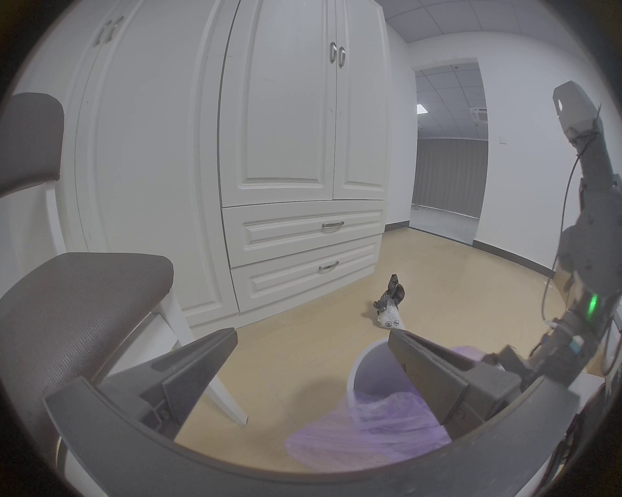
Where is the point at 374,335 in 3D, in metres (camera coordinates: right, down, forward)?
(0.240, 0.325, 0.564)

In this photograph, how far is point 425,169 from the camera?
482.1 centimetres

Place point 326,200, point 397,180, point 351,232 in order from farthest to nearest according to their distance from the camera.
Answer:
1. point 397,180
2. point 351,232
3. point 326,200

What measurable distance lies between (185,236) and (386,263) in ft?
3.824

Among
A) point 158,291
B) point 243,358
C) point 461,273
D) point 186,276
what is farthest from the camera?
point 461,273

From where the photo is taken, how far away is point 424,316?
63.4 centimetres

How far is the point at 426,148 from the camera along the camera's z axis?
466.5 cm

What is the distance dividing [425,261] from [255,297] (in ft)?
4.142

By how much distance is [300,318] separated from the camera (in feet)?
2.149

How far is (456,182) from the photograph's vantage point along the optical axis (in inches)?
170.07

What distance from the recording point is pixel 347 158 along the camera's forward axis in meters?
0.608

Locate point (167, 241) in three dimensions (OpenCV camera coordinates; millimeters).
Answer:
(-377, -21, 358)

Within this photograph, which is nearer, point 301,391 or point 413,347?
point 413,347

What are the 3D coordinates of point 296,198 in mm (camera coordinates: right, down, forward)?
(-46, -169, 540)

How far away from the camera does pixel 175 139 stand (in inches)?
11.49

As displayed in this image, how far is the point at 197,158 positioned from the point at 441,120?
5.878m

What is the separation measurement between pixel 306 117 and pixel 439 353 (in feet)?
2.065

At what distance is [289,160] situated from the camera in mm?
483

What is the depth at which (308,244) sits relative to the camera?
62.8 centimetres

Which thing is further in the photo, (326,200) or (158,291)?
(326,200)

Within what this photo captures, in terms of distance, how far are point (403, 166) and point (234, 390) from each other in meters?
2.477

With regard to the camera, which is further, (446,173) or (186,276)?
(446,173)

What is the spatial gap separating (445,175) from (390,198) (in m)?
4.983
